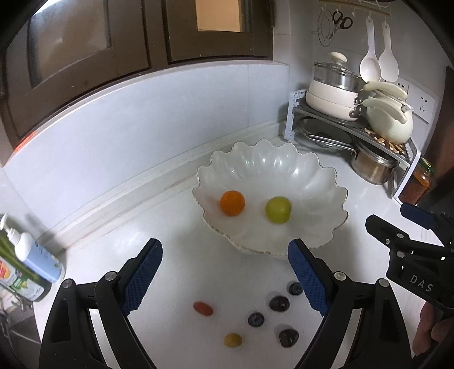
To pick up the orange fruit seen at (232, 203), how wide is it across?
0.045 meters

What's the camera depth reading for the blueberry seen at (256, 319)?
0.186 meters

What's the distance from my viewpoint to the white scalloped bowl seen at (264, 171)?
0.389 meters

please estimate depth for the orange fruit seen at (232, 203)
0.304 meters

